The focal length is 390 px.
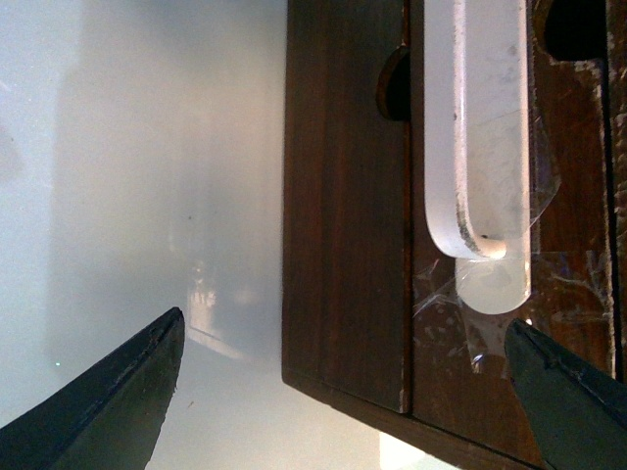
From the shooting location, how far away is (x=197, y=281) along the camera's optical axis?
0.811ft

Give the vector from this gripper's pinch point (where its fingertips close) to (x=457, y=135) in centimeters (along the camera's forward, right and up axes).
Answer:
(3.1, 4.1, 5.8)

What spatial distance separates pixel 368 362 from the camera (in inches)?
7.86

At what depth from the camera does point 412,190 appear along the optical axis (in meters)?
0.186

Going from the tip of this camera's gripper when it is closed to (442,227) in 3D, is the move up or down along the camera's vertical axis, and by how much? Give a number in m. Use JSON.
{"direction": "up", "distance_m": 0.027}

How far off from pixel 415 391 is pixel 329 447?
0.534 ft

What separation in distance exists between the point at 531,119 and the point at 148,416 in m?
0.155

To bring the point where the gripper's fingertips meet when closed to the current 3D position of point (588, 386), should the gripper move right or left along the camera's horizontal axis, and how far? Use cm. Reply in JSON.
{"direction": "right", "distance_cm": 4.6}

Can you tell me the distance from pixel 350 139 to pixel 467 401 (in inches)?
5.72

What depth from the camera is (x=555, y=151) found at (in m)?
0.137

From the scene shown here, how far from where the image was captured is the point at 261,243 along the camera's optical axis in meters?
0.276

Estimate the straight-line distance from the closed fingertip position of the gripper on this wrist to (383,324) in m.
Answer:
0.098

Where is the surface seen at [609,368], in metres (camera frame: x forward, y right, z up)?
(0.120, 0.092, -0.040)

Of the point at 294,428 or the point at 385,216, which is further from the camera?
the point at 294,428

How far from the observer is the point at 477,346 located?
15.5 centimetres

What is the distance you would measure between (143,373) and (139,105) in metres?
0.199

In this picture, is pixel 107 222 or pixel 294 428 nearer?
pixel 107 222

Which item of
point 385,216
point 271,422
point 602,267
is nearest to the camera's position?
point 602,267

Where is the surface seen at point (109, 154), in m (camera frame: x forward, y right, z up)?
(0.220, -0.116, 0.048)

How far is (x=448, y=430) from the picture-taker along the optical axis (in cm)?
16.3

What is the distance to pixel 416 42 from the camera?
0.190 metres

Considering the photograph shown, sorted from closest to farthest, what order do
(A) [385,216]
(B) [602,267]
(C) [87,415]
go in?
(C) [87,415]
(B) [602,267]
(A) [385,216]

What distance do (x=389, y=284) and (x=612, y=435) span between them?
12.4 cm

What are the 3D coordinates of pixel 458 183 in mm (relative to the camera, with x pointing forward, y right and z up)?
(130, 49, 19)

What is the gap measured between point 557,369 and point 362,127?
6.36 inches

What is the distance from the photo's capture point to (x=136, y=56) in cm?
23.2
